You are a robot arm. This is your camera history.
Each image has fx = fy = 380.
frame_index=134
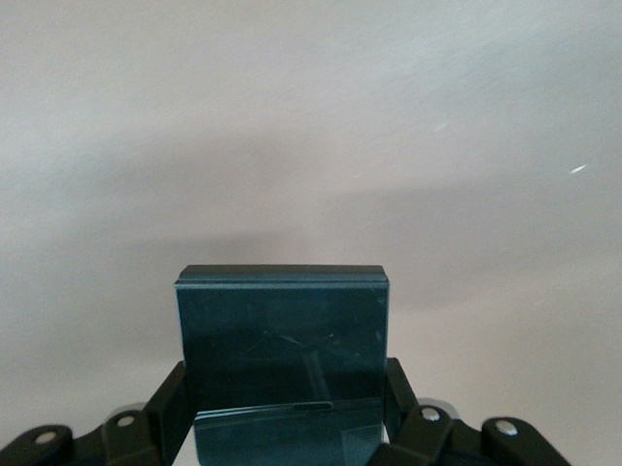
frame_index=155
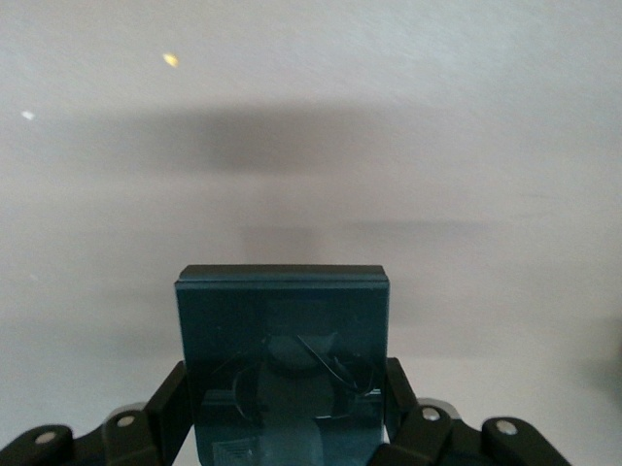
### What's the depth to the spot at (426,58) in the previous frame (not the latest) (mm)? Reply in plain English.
The distance from the camera to the spot at (426,58) in the previous frame (not the latest) is 218 millimeters.

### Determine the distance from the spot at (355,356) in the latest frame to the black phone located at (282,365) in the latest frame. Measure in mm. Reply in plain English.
The spot at (355,356) in the latest frame and the black phone located at (282,365) in the latest frame sit about 28 millimeters from each other.

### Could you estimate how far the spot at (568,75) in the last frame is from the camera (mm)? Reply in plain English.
The spot at (568,75) in the last frame lies at roughly 171 millimeters from the camera.

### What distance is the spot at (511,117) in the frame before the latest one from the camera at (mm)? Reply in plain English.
In camera coordinates, the spot at (511,117) in the frame before the latest one has a depth of 232 millimeters.

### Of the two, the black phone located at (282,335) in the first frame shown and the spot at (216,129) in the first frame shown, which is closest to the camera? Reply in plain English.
Of the black phone located at (282,335) in the first frame shown and the spot at (216,129) in the first frame shown, the shallower in depth is the black phone located at (282,335) in the first frame shown.

